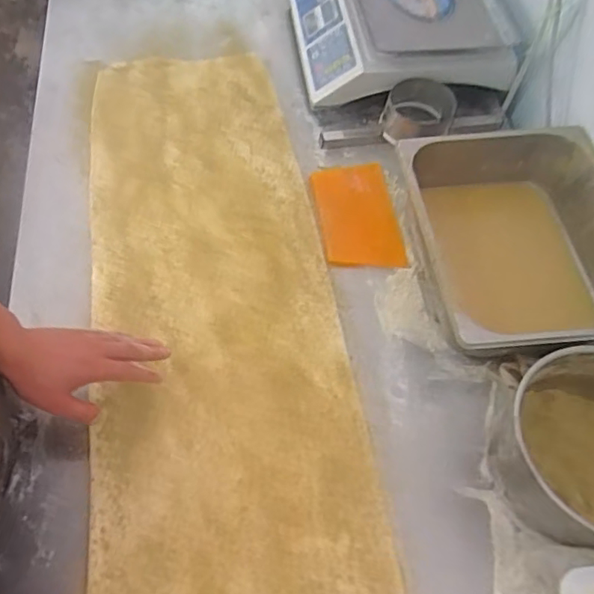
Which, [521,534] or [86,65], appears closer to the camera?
[521,534]

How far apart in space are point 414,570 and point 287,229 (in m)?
0.464

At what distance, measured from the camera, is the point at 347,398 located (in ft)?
2.426

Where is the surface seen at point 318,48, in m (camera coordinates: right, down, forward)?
(0.031, -0.435, 1.007)

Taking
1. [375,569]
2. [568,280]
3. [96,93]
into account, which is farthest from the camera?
[96,93]

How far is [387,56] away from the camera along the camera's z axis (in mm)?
936

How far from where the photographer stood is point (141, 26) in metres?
1.151

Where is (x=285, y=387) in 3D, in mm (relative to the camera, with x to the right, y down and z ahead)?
(-19, 111, 732)

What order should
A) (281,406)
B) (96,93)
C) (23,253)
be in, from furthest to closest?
(96,93), (23,253), (281,406)

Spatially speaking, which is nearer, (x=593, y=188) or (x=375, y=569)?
(x=375, y=569)

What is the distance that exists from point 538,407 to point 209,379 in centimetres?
39.8

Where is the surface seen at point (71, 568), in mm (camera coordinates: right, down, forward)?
(-248, 295, 608)

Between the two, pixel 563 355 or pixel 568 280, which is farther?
pixel 568 280

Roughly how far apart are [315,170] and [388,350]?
1.040ft

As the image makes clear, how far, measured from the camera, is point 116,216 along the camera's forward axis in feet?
2.733

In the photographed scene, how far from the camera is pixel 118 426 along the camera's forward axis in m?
0.682

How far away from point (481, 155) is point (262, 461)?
53.5cm

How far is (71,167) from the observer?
0.894m

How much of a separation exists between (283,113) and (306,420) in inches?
21.54

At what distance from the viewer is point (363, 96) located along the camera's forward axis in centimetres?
96.5

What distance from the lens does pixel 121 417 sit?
2.251ft

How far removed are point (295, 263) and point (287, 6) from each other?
0.589 metres

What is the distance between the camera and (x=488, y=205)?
0.918m
